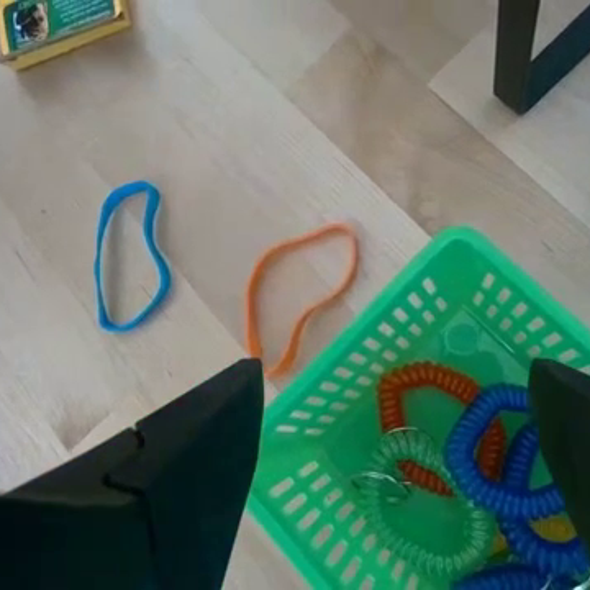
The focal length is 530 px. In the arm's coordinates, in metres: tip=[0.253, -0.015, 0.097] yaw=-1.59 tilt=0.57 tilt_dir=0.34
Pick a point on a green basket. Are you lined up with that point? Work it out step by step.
Green basket: at (374, 351)
Where the gripper would land: (439, 384)
Gap right in the picture ≈ -0.020 m
Gap up in the picture ≈ 0.012 m
Picture right, in the arm's axes = (cos(yaw), sin(yaw)) = (cos(-1.59), sin(-1.59)) = (-0.019, -1.000)
Picture up, in the arm's axes = (-sin(yaw), cos(yaw)) = (1.000, -0.019)
Move = gap right · picture right + gap up · picture up = -0.020 · (-0.019, -1.000) + 0.012 · (1.000, -0.019) = (0.012, 0.020) m
Goal = tip + move = (0.253, -0.015) + (0.012, 0.020) = (0.265, 0.005) m
Distance to move = √(0.012² + 0.020²) = 0.023 m
Lined up (within 0.02 m)? 0.023 ≥ 0.02, so no
